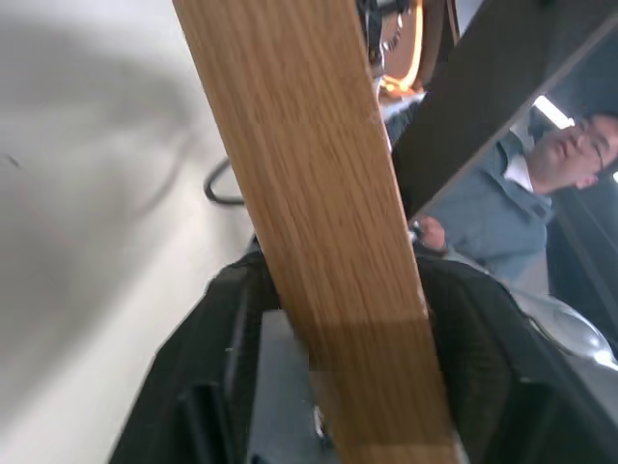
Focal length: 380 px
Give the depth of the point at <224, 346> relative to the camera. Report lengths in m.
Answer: 0.064
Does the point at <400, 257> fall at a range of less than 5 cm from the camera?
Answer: no
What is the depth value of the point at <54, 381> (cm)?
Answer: 16.5
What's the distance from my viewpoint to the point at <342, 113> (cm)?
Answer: 7.3
